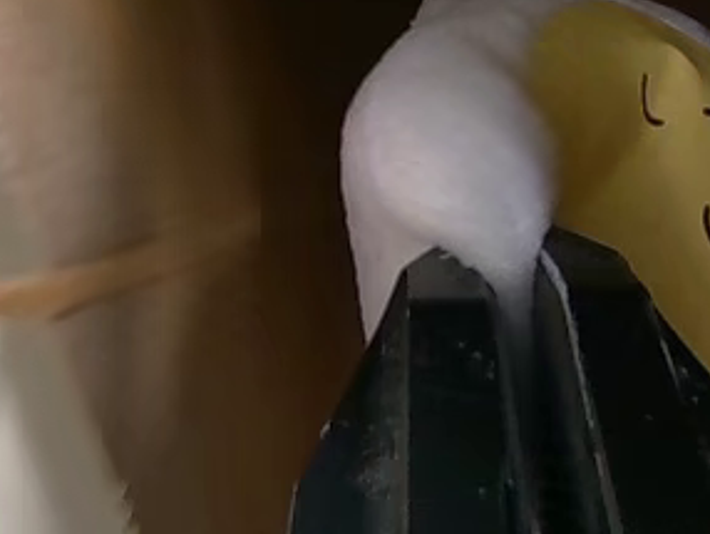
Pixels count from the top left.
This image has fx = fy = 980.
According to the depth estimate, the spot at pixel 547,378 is 3.1in from the camera.
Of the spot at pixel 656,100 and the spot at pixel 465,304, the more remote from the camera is the spot at pixel 656,100.
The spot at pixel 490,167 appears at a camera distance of 3.5in.
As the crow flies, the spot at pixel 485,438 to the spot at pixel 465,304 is 0.6in.
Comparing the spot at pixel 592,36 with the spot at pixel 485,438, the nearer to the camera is the spot at pixel 485,438.
